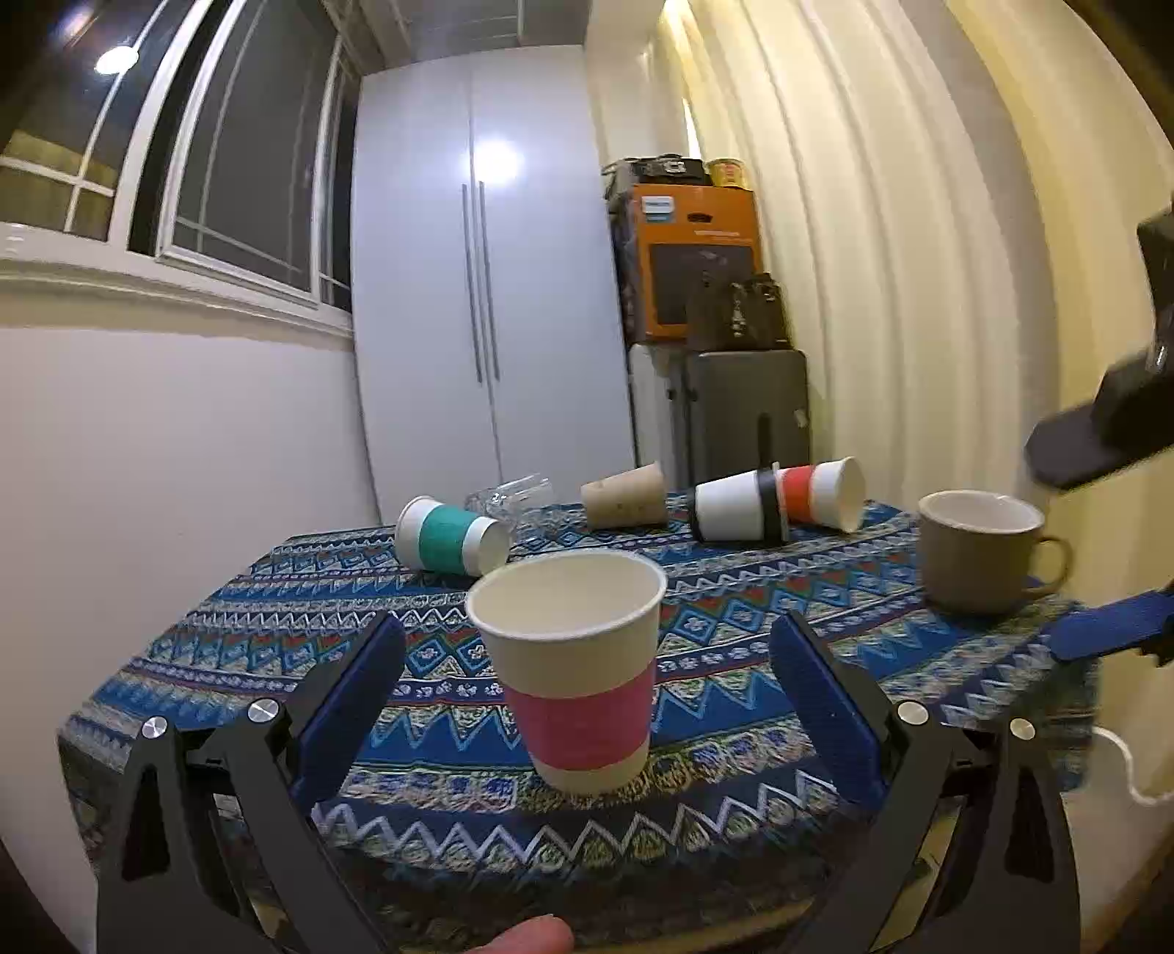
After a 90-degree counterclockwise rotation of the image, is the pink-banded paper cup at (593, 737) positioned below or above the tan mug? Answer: below
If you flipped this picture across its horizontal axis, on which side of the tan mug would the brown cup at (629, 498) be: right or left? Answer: left
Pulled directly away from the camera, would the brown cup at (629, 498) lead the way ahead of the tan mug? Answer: yes
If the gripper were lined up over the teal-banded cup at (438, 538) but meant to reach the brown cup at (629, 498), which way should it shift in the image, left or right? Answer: right
